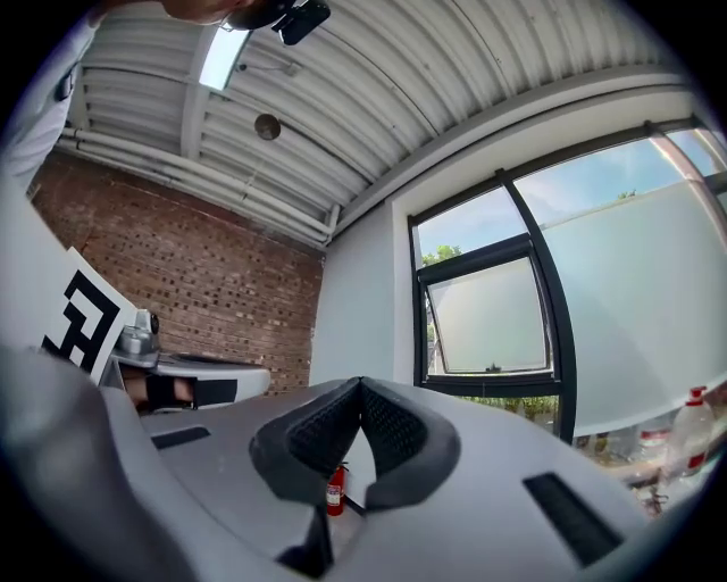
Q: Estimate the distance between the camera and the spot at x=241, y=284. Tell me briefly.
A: The camera is 4.8 ft from the spot at x=241, y=284.
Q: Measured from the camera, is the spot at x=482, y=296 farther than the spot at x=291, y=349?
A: no
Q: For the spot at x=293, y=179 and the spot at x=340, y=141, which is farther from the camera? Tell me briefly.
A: My answer is the spot at x=293, y=179.
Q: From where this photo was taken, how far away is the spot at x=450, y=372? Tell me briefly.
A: Roughly 4.2 ft from the viewpoint.
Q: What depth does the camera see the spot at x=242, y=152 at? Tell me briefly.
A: About 4.0 ft.
